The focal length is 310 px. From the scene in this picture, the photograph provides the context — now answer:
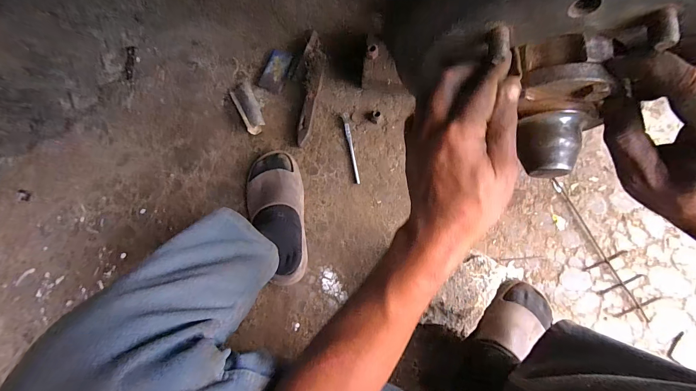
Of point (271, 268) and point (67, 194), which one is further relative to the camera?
point (67, 194)

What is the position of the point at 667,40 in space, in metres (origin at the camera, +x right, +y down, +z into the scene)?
(0.203, -0.098, 0.197)

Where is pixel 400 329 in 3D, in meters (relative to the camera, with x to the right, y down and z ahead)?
(0.044, 0.112, 0.260)

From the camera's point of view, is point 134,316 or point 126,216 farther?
point 126,216

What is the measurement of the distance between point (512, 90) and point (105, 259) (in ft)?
2.92

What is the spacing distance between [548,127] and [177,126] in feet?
2.52

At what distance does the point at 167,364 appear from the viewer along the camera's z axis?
240mm

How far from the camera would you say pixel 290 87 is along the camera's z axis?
73.1cm

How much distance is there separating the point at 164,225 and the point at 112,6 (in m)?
0.48

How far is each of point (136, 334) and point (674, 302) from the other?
2.845ft

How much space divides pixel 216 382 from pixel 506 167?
0.29 m

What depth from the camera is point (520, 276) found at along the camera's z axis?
633 mm

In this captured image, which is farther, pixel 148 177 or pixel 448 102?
pixel 148 177

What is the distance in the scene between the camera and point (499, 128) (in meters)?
0.23

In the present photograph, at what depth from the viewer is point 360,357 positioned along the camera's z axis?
0.26m

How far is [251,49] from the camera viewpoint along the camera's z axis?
76.2 cm

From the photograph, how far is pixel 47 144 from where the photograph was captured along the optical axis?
74.8 centimetres

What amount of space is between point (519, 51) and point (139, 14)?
82.4 cm

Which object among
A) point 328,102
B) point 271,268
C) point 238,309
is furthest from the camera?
point 328,102

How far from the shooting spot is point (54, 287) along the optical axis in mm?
709

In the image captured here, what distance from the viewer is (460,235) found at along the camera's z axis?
0.23 meters

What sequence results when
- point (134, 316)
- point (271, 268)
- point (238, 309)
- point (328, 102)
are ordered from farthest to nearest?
point (328, 102) → point (271, 268) → point (238, 309) → point (134, 316)

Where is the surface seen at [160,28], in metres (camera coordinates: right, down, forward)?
(-0.453, -0.403, 0.751)
